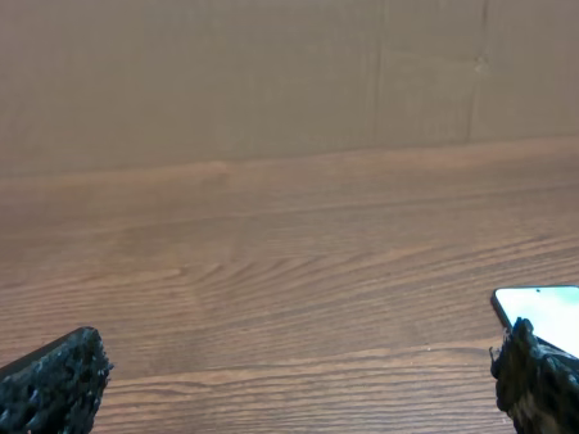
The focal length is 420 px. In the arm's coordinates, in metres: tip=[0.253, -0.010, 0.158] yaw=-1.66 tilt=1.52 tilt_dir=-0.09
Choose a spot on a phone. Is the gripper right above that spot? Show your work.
Phone: pixel (571, 324)
Going straight down, the gripper lands: below the image
Offset right in the image ≈ 0.193 m
Offset up in the image ≈ 0.158 m
Image right, in the arm's axes = (cos(yaw), sin(yaw)) = (cos(-1.66), sin(-1.66)) = (-0.089, -0.996)
Image up, in the arm's axes = (-sin(yaw), cos(yaw)) = (0.996, -0.089)
Move = offset right · image right + offset up · image up = 0.193 · (-0.089, -0.996) + 0.158 · (0.996, -0.089) = (0.140, -0.206) m
Goal = tip + move = (0.253, -0.010) + (0.140, -0.206) = (0.393, -0.216) m
Length of the move = √(0.140² + (-0.206)²) = 0.249 m
Lined up (within 0.02 m)? 0.249 ≥ 0.02, so no
